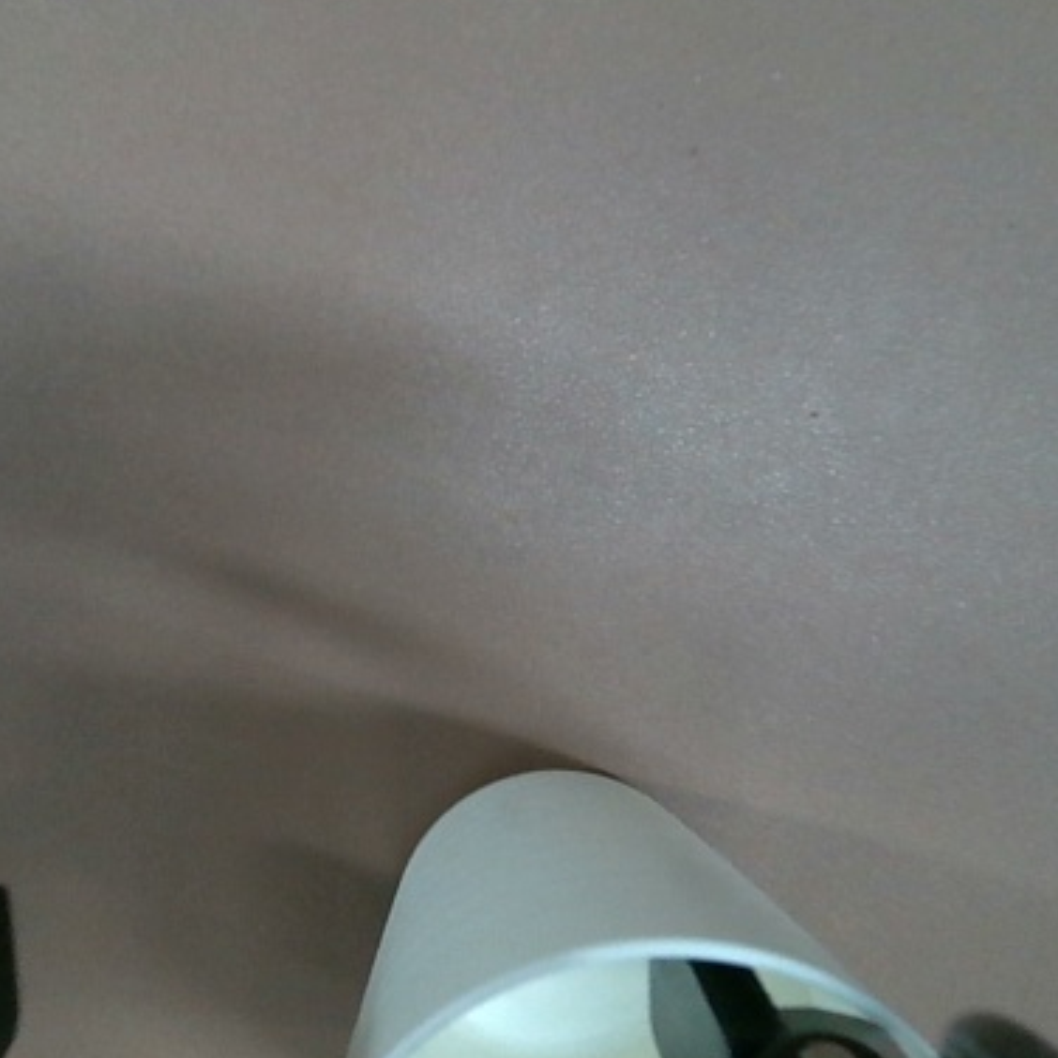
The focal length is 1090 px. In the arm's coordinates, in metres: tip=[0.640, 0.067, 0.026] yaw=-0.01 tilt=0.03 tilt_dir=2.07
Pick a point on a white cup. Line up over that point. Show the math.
White cup: at (502, 1048)
Where the gripper would land: (340, 823)
Error right in the picture ~ 0.027 m
Error up in the picture ~ -0.041 m
Picture right, in the arm's axes = (cos(yaw), sin(yaw)) = (cos(-0.01), sin(-0.01)) = (1.000, -0.010)
Picture up, in the arm's axes = (-sin(yaw), cos(yaw)) = (0.010, 1.000)
Move = error right * picture right + error up * picture up = 0.027 * (1.000, -0.010) + (-0.041) * (0.010, 1.000) = (0.027, -0.041) m
Goal = tip + move = (0.640, 0.067) + (0.027, -0.041) = (0.667, 0.026) m
Distance to move = sqrt(0.027**2 + (-0.041)**2) = 0.049 m
Lined up before the move (within 0.02 m)? 0.049 >= 0.02, so no
